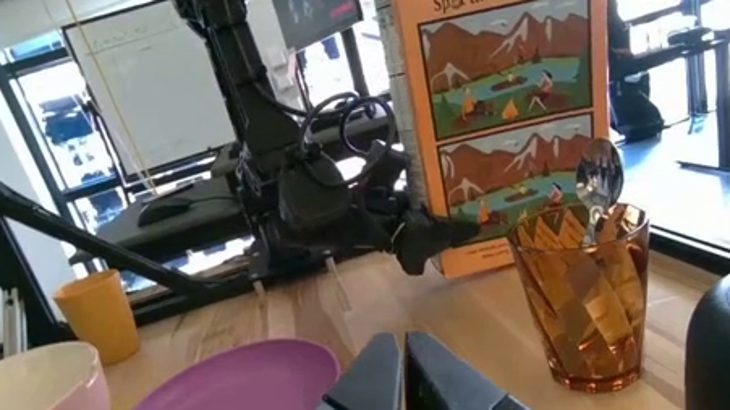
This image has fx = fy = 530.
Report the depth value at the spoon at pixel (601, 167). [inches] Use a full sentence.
The z-distance from the camera to the spoon at pixel (601, 167) is 14.1 inches.
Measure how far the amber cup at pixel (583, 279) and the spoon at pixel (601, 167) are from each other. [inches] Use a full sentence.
distance from the amber cup at pixel (583, 279) to the spoon at pixel (601, 167) is roughly 3.4 inches
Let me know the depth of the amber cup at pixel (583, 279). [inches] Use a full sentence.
The distance between the lens and the amber cup at pixel (583, 279) is 12.8 inches.
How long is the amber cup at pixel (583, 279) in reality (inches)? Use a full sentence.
Measured along its longest side, the amber cup at pixel (583, 279) is about 5.2 inches.
